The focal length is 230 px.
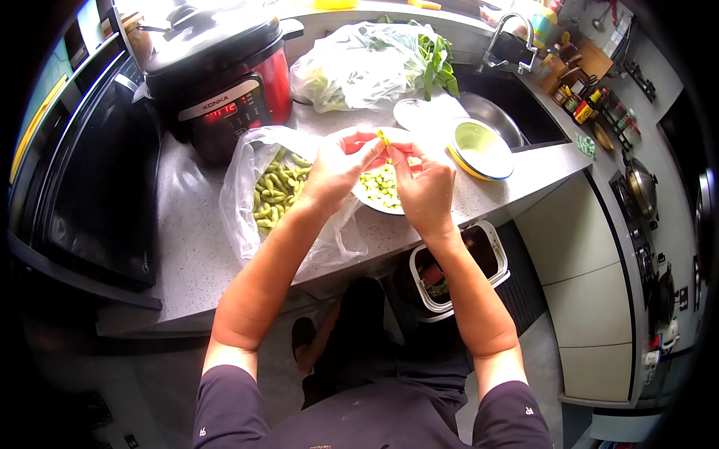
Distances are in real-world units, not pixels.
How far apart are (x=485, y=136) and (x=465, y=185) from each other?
134 mm

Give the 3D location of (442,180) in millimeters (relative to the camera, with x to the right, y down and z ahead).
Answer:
(94, -55, 255)

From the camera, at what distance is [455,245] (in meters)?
0.281

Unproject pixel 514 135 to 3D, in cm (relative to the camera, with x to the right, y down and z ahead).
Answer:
(61.5, -37.3, 73.0)

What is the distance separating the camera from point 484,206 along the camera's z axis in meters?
0.428

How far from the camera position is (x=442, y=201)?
0.268 metres

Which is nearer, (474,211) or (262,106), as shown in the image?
(262,106)

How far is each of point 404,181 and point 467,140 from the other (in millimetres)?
278

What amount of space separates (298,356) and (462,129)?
3.281ft

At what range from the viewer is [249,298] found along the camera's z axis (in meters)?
0.261

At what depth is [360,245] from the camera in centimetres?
35.1

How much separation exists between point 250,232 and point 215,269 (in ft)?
0.324

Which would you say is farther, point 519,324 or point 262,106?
point 519,324

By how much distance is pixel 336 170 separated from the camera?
27.1cm

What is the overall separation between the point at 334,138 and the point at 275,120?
0.585ft

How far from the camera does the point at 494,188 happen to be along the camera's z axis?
449mm

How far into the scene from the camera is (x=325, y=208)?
280 mm

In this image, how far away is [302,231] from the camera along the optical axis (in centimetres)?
27.8

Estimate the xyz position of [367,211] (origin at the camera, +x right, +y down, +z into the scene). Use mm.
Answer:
(9, -27, 398)

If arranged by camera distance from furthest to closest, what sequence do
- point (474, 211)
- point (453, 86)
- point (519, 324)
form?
point (519, 324) > point (453, 86) > point (474, 211)

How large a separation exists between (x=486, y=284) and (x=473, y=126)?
338 mm

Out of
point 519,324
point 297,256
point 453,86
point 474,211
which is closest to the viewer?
point 297,256
